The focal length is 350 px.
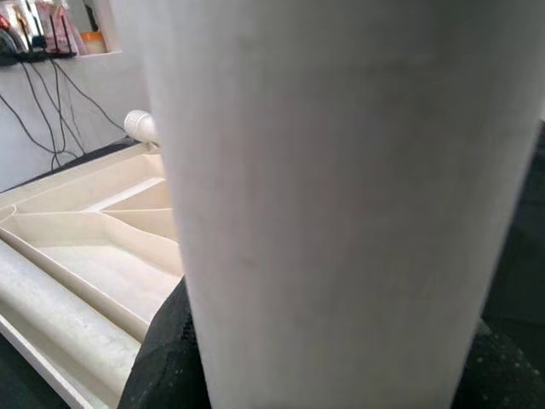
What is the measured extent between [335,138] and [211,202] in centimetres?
2.1

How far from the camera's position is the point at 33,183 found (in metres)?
0.338

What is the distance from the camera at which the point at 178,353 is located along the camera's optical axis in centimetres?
6.4

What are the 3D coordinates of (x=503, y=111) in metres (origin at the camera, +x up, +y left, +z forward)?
(0.013, -0.031, 0.046)

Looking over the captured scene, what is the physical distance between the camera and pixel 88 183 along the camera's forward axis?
1.178ft

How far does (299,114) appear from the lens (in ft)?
0.150

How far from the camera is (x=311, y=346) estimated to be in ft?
0.194

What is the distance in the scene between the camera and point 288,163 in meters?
0.048

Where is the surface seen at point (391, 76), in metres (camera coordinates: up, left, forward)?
(0.016, -0.015, 0.043)

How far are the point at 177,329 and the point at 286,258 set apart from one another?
29 mm

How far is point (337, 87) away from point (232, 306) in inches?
1.57

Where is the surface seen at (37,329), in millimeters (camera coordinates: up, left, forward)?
(-65, 124, 182)

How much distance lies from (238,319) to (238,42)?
0.146 feet

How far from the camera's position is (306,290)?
0.055 metres

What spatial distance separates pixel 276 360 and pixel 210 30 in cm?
5.4

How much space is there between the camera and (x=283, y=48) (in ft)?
0.141

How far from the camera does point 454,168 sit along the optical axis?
0.047 meters

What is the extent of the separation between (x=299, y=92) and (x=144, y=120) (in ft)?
1.335

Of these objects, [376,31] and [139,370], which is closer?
[376,31]
